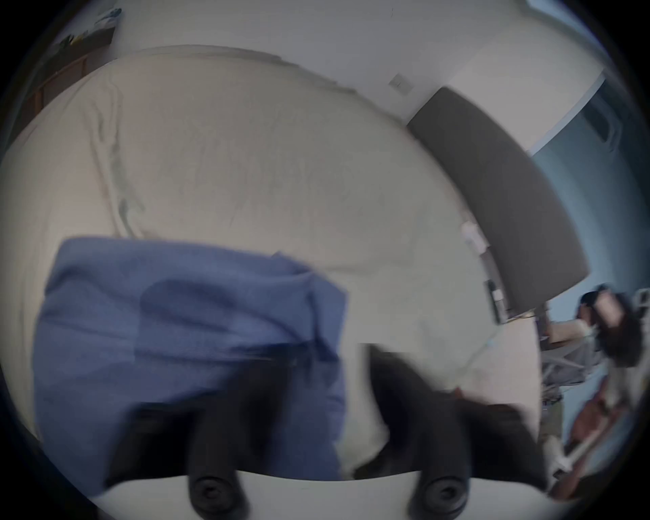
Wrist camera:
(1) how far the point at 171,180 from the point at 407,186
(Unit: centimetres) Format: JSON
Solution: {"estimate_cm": 47.4}
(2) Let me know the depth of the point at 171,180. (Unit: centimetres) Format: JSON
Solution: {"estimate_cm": 14.2}
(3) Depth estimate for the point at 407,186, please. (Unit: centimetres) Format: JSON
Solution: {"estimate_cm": 43.3}
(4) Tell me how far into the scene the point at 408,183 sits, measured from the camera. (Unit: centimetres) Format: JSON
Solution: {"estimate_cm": 45.3}
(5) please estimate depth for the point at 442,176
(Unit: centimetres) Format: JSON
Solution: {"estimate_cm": 85.8}
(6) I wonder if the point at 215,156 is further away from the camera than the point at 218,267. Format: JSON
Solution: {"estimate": true}
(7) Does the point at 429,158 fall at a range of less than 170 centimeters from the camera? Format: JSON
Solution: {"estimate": true}
